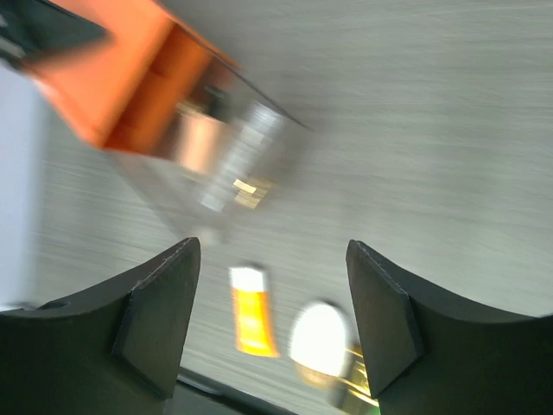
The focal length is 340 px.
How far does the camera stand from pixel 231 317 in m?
0.466

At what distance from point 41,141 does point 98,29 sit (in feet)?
1.219

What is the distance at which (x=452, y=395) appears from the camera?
0.066 meters

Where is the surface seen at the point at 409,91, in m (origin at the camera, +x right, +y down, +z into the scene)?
(0.147, -0.130, 0.376)

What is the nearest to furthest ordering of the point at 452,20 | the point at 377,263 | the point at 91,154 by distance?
the point at 377,263, the point at 452,20, the point at 91,154

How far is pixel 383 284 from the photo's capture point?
10.0 centimetres

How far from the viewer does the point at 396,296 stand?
0.293 ft

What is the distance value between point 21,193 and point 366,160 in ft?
2.110

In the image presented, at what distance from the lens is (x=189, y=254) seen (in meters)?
0.137

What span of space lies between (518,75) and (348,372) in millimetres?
361

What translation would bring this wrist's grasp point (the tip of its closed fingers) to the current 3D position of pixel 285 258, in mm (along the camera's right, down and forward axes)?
(13, 47, 285)

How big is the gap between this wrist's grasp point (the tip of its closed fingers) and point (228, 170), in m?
0.218

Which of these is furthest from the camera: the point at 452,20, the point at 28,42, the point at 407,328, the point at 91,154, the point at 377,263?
the point at 91,154

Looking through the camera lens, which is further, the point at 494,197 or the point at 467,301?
the point at 494,197

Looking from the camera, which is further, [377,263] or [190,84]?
[190,84]

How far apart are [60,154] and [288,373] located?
534 millimetres

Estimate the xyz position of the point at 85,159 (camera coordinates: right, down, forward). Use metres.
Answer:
(-0.328, -0.081, 0.574)

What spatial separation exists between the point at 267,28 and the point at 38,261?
1.899ft

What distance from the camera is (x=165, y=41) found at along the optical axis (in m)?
0.355

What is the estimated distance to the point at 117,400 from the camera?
7.9 centimetres

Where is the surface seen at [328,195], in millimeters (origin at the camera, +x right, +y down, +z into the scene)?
(62, -14, 412)

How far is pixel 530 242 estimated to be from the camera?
0.333 meters

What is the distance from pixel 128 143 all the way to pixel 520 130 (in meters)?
0.440

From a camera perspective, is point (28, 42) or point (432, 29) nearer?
point (28, 42)

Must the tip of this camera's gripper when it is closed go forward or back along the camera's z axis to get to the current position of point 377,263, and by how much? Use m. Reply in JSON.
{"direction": "back", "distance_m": 0.036}

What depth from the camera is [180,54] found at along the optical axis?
0.395 m

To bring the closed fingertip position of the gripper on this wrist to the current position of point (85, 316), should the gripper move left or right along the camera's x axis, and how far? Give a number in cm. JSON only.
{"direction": "left", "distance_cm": 3.5}
